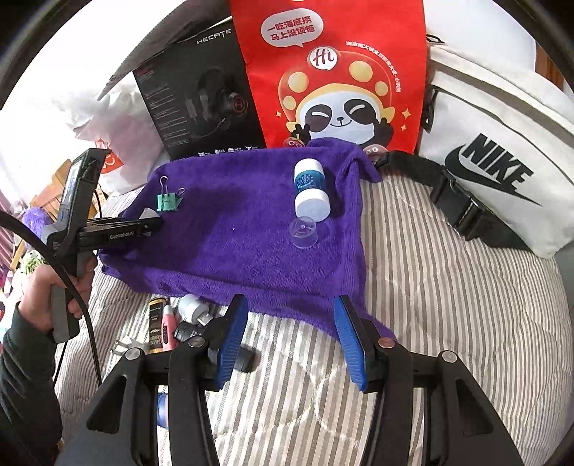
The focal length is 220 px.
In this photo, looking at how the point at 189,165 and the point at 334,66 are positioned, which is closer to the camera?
the point at 334,66

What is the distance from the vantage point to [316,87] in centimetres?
22.1

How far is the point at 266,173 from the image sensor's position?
29.4 centimetres

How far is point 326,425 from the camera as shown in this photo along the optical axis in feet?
0.396

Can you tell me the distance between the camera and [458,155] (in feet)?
0.654

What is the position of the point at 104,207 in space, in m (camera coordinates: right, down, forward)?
(-0.447, -0.086, 0.383)

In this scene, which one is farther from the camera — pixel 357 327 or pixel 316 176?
pixel 316 176

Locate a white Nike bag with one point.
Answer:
(502, 172)

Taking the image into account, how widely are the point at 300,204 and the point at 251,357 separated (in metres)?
0.147

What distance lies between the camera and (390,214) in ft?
0.757

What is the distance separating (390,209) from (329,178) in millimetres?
82

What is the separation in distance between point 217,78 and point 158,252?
0.845 feet

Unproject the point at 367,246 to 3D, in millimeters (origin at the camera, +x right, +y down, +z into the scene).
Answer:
(75, 3, 211)

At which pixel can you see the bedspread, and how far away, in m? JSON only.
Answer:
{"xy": [430, 322], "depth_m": 0.153}

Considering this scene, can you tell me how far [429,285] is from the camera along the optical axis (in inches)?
6.83

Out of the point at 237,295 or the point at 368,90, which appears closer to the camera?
the point at 237,295

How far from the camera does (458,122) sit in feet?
0.584

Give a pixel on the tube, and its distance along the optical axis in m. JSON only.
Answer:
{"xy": [310, 189], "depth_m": 0.215}

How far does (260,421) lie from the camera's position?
0.423 ft

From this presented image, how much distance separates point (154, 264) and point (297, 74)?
296mm
